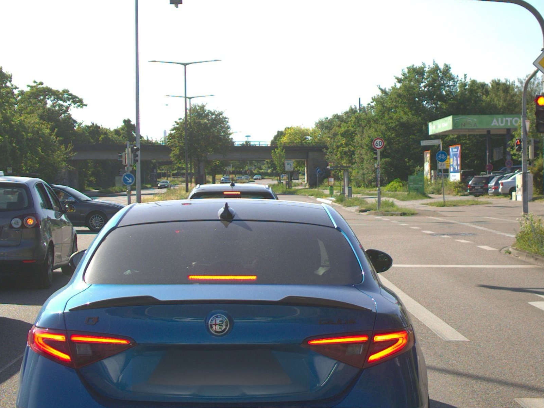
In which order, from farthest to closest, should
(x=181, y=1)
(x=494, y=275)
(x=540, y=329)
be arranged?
1. (x=181, y=1)
2. (x=494, y=275)
3. (x=540, y=329)

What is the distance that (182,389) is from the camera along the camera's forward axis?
4.64 meters

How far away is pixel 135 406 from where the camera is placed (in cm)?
461

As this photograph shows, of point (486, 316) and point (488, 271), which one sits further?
point (488, 271)

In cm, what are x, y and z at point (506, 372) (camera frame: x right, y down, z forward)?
(189, 135, 940)

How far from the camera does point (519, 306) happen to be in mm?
14763

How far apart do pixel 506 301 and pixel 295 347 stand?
36.2 feet

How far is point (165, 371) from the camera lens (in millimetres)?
4654

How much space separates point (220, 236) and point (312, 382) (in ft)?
2.52

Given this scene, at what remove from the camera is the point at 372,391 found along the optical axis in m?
4.66

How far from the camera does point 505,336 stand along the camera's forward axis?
11.7 meters

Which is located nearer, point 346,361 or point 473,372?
point 346,361

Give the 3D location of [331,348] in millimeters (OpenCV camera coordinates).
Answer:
(237, 571, 4638)

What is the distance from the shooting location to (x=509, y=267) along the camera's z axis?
68.3 feet

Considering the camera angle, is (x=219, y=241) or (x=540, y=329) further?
(x=540, y=329)

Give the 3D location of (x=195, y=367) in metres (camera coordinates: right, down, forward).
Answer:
(-0.30, 0.63, 4.50)

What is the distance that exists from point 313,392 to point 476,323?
849 cm

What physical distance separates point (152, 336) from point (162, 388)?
21cm

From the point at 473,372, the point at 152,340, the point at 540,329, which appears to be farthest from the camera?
the point at 540,329

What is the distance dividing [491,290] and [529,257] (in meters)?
6.86

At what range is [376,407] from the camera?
4.61 metres

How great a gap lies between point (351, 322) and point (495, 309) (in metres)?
10.0

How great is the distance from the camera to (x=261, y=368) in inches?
183
